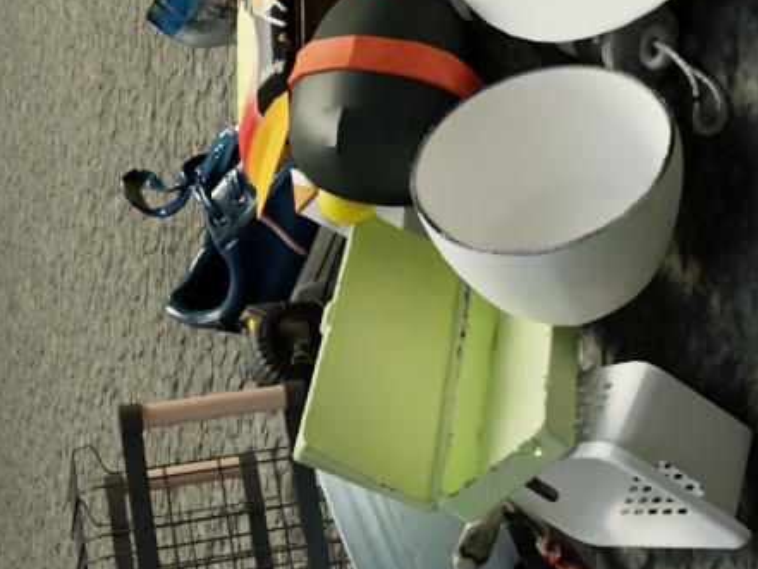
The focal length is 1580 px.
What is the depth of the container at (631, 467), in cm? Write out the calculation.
Edges: (509, 497), (741, 497)
Actual span ≈ 10.1 cm
Apparent span = 741 − 509 = 232 px
Depth = focal length × actual span / apparent span = 1580 × 10.1 / 232 = 68.8 cm
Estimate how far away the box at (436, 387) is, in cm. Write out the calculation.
Edges: (321, 334), (573, 432)
Actual span ≈ 12.5 cm
Apparent span = √((573 − 321)² + (432 − 334)²) = 270 px
Depth = focal length × actual span / apparent span = 1580 × 12.5 / 270 = 73.1 cm
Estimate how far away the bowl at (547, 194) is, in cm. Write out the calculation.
Edges: (410, 187), (683, 187)
Actual span ≈ 11.8 cm
Apparent span = 683 − 410 = 273 px
Depth = focal length × actual span / apparent span = 1580 × 11.8 / 273 = 68.3 cm
